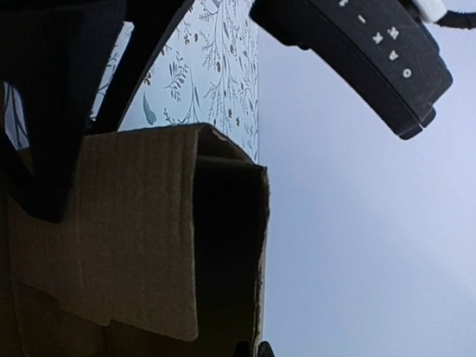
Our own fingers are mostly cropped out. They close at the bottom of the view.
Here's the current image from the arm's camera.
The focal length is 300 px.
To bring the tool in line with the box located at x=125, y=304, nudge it left.
